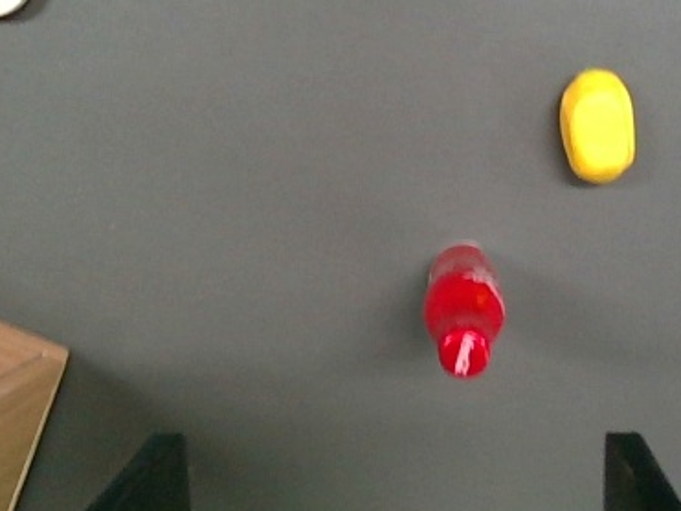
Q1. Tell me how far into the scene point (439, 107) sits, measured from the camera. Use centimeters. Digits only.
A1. 53

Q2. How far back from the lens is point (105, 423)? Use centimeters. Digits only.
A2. 62

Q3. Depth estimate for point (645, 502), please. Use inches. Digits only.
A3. 4

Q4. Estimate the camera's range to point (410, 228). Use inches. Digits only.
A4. 22

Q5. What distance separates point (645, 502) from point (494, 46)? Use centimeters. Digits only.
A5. 46

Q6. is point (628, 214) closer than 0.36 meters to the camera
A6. no

